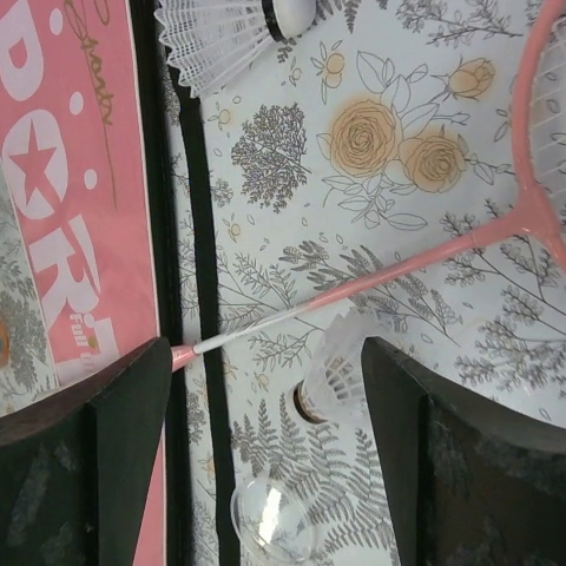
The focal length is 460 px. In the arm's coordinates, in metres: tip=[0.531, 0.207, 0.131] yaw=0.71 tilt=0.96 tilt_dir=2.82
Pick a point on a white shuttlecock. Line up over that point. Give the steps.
White shuttlecock: at (341, 379)
Where the gripper would land: (396, 308)
Offset right in the image ≈ -0.030 m
Offset up in the image ≈ -0.041 m
Image right, in the arm's axes = (cos(yaw), sin(yaw)) = (cos(0.71), sin(0.71)) = (0.758, 0.652)
Image up, in the arm's axes = (-sin(yaw), cos(yaw)) = (-0.652, 0.758)
Move = offset right × image right + offset up × image up = -0.030 × (0.758, 0.652) + (-0.041) × (-0.652, 0.758) = (0.004, -0.051) m
Goal = tip + move = (0.531, 0.207) + (0.004, -0.051) = (0.535, 0.156) m
Distance to move = √(0.004² + (-0.051)²) = 0.051 m
Already lined up (within 0.02 m)? 0.051 ≥ 0.02, so no
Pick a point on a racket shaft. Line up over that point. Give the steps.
Racket shaft: at (418, 265)
Where the gripper would land: (396, 308)
Offset right in the image ≈ 0.017 m
Offset up in the image ≈ 0.023 m
Image right, in the arm's axes = (cos(yaw), sin(yaw)) = (cos(0.71), sin(0.71)) = (0.758, 0.652)
Image up, in the arm's axes = (-sin(yaw), cos(yaw)) = (-0.652, 0.758)
Move = offset right × image right + offset up × image up = 0.017 × (0.758, 0.652) + 0.023 × (-0.652, 0.758) = (-0.002, 0.029) m
Goal = tip + move = (0.531, 0.207) + (-0.002, 0.029) = (0.529, 0.236) m
Distance to move = √((-0.002)² + 0.029²) = 0.029 m
Already lined up (within 0.02 m)? 0.029 ≥ 0.02, so no
